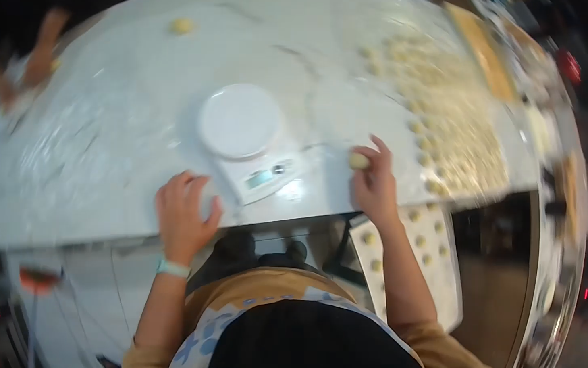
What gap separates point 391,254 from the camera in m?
0.37

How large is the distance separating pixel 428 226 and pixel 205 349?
0.80 metres

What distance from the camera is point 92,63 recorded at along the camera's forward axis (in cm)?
36.2

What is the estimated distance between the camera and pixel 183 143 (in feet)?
1.27

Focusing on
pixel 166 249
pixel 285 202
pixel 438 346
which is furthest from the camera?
pixel 285 202

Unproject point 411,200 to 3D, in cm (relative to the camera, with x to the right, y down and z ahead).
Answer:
(23.6, 2.7, 45.7)

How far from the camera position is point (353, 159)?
42.1 cm

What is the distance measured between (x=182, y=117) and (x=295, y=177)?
222 millimetres

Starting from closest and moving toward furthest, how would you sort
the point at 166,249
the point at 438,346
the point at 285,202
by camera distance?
1. the point at 438,346
2. the point at 166,249
3. the point at 285,202

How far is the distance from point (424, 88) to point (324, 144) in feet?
0.91

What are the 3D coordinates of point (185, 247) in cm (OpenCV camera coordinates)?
(-16.6, 9.7, 34.8)

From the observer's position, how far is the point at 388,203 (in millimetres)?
374

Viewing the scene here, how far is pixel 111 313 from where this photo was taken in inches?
37.82

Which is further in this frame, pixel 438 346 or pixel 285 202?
pixel 285 202

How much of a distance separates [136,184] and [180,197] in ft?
0.35

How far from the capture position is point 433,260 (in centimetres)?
76.2

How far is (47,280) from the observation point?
858 millimetres

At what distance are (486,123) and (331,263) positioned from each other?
0.96 metres

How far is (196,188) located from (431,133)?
1.522 feet

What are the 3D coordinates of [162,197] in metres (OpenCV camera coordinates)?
(-0.205, 0.018, 0.349)

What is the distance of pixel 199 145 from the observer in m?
0.39
